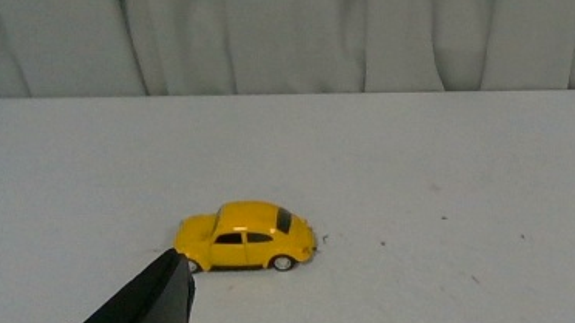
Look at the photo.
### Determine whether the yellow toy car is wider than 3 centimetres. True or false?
True

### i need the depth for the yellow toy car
In camera coordinates, the yellow toy car has a depth of 42 centimetres.

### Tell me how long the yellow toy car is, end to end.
The longest side of the yellow toy car is approximately 10 centimetres.

